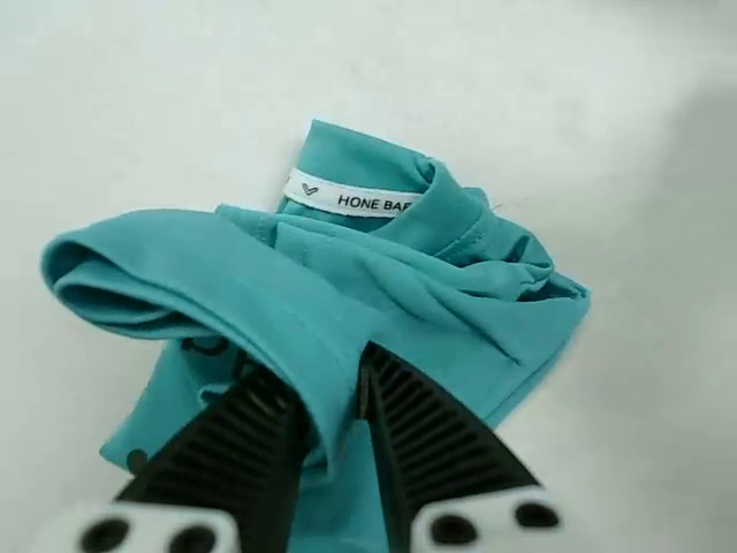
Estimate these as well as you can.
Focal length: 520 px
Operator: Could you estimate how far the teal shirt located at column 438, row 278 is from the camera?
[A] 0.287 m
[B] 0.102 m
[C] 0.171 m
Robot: C
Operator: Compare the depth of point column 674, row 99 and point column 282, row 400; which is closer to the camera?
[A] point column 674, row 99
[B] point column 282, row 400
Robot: B
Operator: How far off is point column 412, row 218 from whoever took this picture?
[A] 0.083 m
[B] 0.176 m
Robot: B
